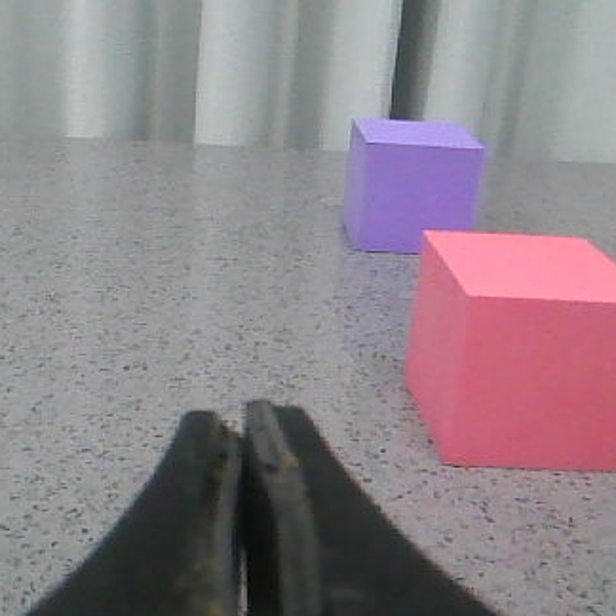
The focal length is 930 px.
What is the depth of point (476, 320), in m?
0.287
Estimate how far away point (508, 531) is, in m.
0.274
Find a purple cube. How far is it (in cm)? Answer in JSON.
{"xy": [413, 172], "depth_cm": 48.1}
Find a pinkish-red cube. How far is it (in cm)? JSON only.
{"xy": [531, 327], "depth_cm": 28.8}
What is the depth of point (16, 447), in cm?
29.9
